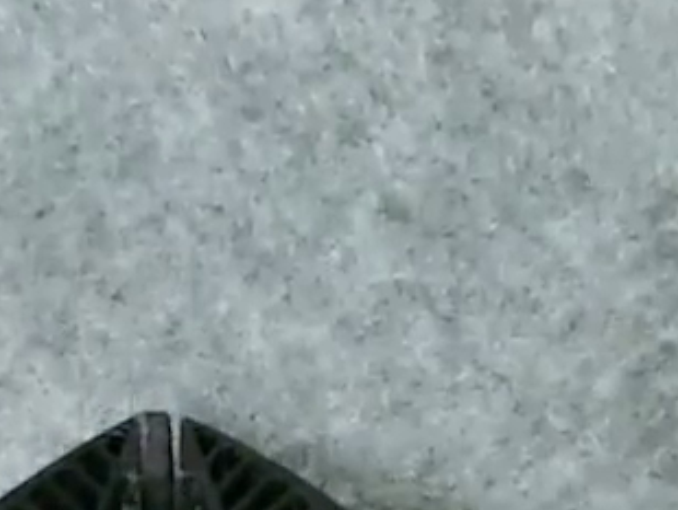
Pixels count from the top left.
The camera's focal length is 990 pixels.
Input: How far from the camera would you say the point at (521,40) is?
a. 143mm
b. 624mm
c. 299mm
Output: a
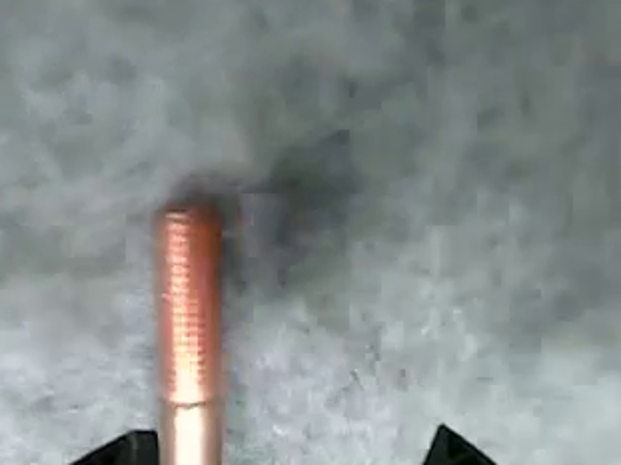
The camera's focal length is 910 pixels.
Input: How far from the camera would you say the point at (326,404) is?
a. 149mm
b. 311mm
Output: a
